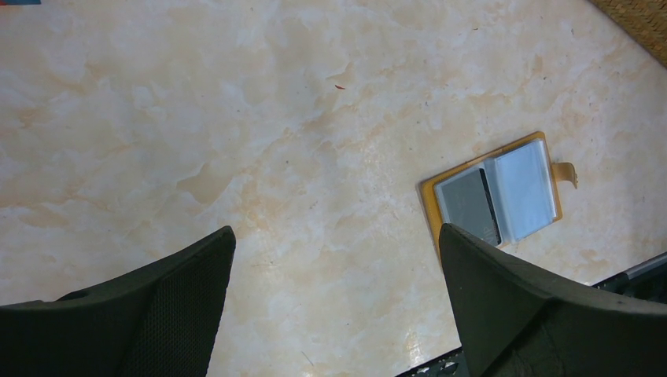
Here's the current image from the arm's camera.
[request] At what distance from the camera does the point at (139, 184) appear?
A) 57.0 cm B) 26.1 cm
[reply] B)
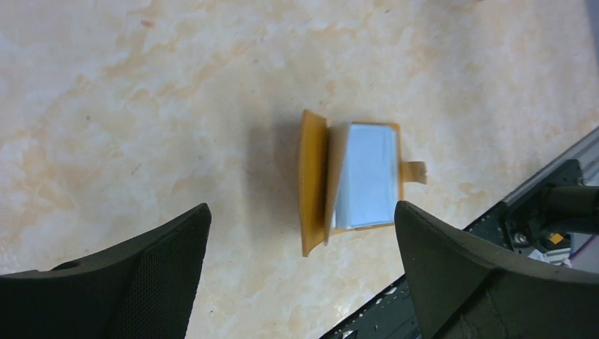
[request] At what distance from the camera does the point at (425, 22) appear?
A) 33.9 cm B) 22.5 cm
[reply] A)
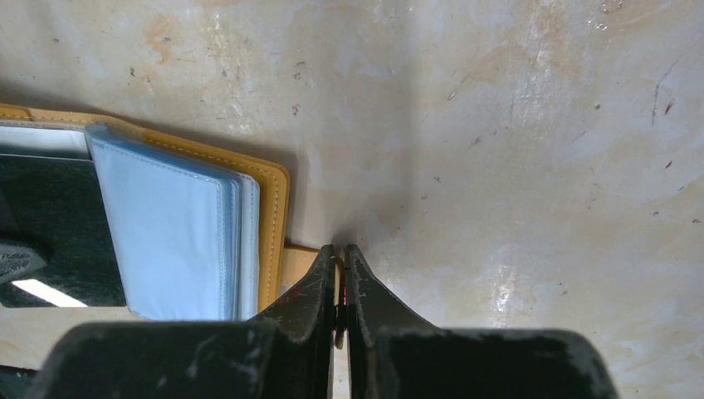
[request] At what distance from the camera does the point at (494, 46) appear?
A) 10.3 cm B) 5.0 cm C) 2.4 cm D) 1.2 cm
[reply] A)
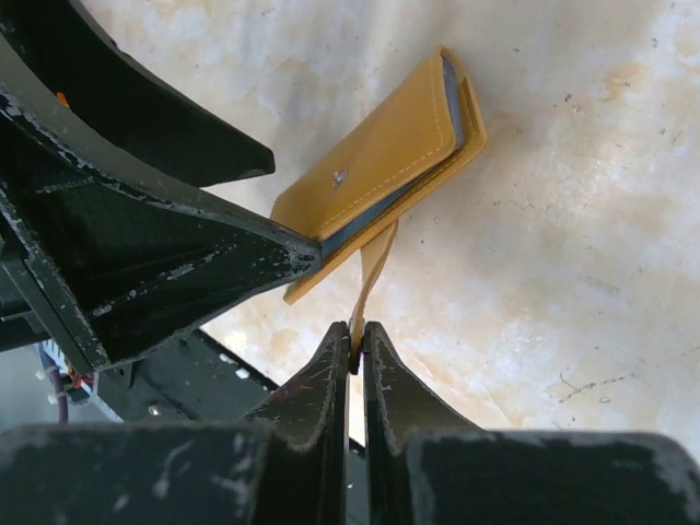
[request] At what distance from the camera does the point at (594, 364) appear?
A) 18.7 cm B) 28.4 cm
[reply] A)
